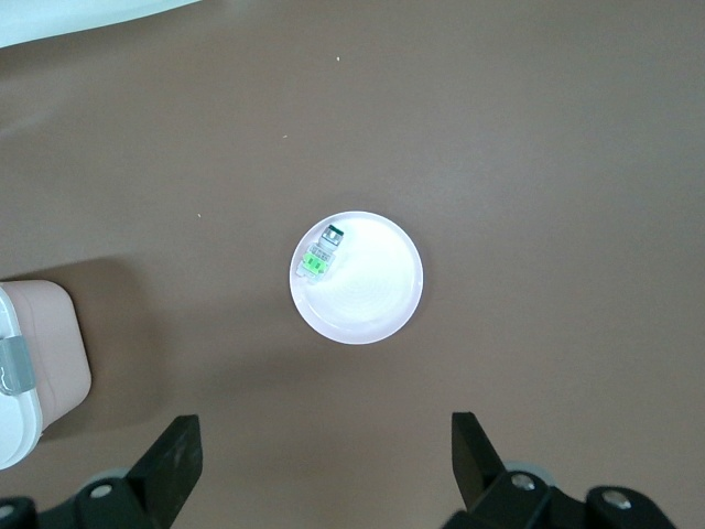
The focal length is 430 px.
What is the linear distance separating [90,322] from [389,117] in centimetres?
53.6

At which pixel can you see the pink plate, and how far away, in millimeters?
(369, 291), 602 millimeters

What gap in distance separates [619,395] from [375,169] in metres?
0.47

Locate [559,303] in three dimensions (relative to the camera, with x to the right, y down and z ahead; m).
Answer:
(0.283, 0.052, 0.590)

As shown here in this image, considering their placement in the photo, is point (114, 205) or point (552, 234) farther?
point (114, 205)

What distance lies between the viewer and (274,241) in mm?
612

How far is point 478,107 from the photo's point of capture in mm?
580

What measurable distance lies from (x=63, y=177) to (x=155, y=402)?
0.36 metres

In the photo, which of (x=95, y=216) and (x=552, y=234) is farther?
(x=95, y=216)

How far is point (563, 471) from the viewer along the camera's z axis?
606 mm

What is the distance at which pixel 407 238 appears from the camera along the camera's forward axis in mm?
586

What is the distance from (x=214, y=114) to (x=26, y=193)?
12.26 inches

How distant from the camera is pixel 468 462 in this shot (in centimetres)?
12.6

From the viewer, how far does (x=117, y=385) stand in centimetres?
64.4

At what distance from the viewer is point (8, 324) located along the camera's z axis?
0.49m

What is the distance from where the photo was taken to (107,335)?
640mm

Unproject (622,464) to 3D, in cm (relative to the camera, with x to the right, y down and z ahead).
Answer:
(38.0, 28.2, 59.9)
